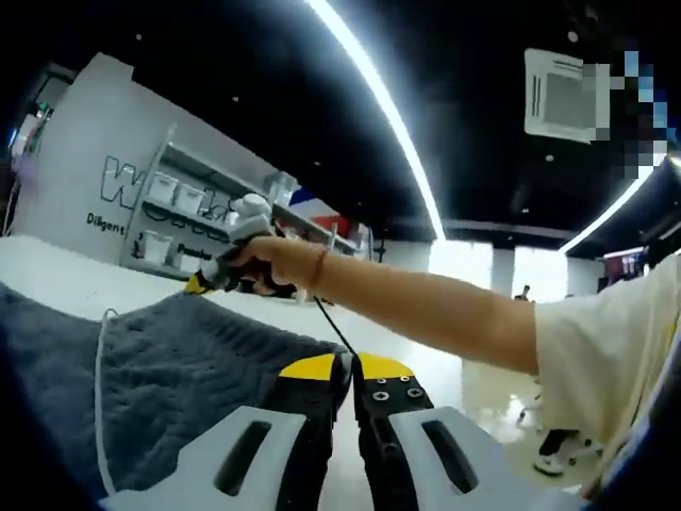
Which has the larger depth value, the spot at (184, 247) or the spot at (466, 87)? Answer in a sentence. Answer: In this photo, of the spot at (184, 247) and the spot at (466, 87), the more distant one is the spot at (184, 247).
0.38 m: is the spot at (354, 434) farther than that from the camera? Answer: No.
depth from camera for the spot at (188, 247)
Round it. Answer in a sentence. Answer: The camera is separated from the spot at (188, 247) by 2.3 m.
